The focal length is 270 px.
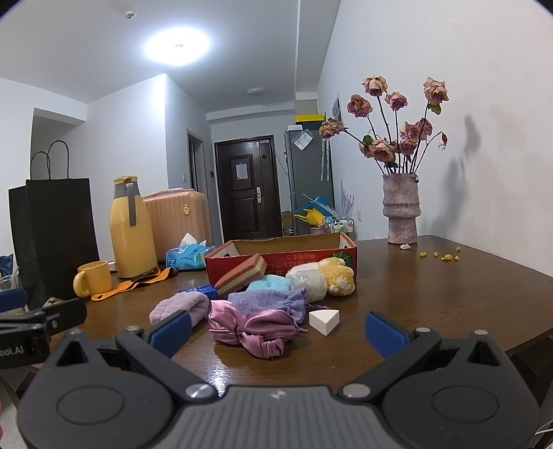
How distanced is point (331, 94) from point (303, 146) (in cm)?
82.5

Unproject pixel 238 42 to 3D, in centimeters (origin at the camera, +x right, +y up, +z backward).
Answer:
(-42.4, 205.0, -247.2)

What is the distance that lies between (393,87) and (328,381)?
1389 mm

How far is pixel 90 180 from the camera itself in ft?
9.77

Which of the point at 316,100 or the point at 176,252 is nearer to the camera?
the point at 176,252

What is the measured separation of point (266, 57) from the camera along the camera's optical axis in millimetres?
2922

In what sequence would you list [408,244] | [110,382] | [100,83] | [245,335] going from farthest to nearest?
[100,83], [408,244], [245,335], [110,382]

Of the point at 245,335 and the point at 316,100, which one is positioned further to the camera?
the point at 316,100

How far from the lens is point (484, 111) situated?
54.5 cm

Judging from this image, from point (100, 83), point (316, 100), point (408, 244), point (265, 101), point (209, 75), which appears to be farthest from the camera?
point (265, 101)

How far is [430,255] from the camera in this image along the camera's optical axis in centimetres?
66.2

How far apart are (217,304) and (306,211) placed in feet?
9.54

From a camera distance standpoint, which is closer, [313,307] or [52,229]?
[313,307]

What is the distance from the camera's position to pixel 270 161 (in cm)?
508.4

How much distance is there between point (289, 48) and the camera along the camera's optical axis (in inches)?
106.52

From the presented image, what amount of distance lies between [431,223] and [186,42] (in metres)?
2.83

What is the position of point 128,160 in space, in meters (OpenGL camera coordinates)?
(-1.860, 0.840, -2.946)

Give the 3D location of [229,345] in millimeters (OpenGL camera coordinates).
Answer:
(-64, -160, -329)

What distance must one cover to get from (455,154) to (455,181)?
9.5 cm

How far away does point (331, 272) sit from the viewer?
18.18 inches

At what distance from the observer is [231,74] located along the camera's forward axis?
3.30 metres

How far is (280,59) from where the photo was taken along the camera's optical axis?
2995mm

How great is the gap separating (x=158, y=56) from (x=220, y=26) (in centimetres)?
84.9
